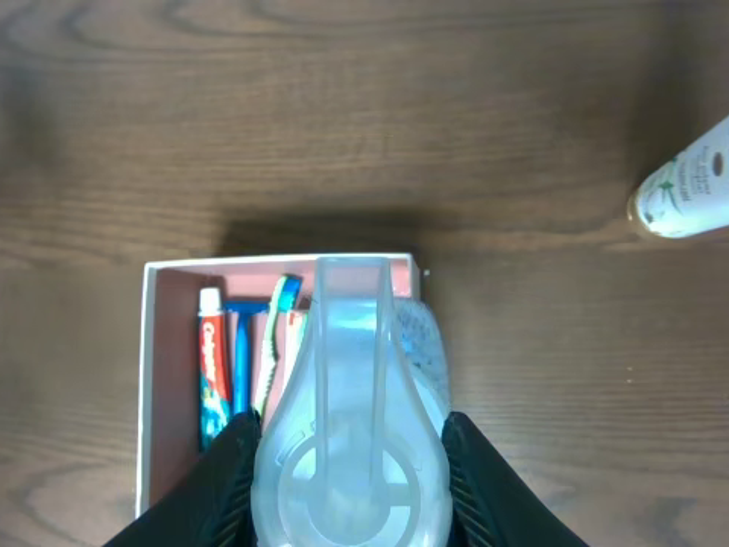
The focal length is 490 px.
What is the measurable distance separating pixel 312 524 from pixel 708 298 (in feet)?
1.287

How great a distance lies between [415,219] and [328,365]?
0.339m

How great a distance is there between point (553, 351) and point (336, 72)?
29.8cm

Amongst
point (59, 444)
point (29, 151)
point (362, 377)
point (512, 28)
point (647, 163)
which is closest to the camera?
point (362, 377)

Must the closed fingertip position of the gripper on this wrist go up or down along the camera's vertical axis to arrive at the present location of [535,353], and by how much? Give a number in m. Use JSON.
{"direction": "down", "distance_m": 0.027}

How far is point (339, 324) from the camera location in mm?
83

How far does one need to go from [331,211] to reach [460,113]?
13.6 cm

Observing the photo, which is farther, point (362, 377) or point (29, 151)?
point (29, 151)

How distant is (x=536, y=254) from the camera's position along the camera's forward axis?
391mm

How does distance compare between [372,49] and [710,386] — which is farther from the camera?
[372,49]

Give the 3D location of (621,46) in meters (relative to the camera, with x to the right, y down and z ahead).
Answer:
(0.206, -0.182, 0.396)

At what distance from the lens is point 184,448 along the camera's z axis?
1.282 ft

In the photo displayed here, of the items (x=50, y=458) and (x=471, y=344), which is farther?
(x=50, y=458)

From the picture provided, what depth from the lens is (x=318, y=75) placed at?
1.440ft

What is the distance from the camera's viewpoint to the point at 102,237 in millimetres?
461

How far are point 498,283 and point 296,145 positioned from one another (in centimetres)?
21.0

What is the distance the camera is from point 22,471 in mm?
451

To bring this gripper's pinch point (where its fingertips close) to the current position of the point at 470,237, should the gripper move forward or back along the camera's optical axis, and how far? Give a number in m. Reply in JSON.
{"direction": "forward", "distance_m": 0.307}

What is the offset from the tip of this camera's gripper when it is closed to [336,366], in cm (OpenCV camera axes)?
(-0.2, -1.9, -1.4)

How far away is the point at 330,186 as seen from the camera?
1.399 ft

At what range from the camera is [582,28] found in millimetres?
403

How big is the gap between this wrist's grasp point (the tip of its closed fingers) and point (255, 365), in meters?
0.337

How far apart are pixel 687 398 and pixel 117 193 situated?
0.509m

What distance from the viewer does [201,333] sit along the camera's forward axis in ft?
1.340

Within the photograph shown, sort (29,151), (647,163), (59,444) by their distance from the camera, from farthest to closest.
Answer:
(29,151) > (59,444) > (647,163)

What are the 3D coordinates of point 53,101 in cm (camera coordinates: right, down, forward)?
(-31.4, -17.5, 48.6)

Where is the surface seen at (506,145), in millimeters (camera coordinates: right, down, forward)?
(116, -105, 404)
